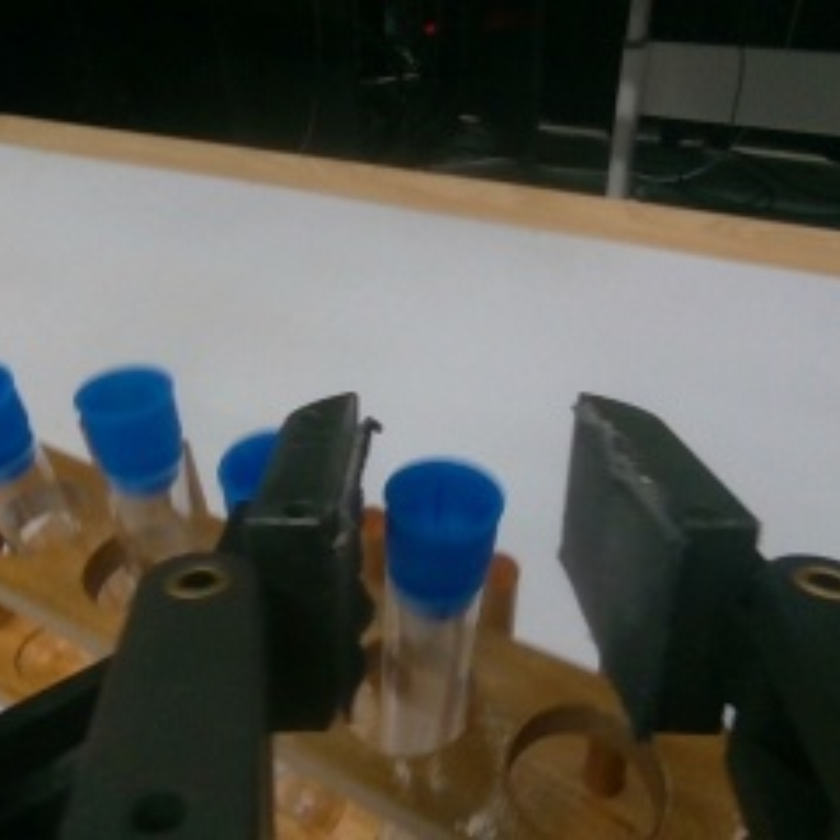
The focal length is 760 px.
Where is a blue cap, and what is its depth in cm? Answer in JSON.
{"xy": [127, 397], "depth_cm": 12.8}
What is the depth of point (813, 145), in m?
1.890
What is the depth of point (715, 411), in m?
0.303
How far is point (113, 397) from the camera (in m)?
0.128
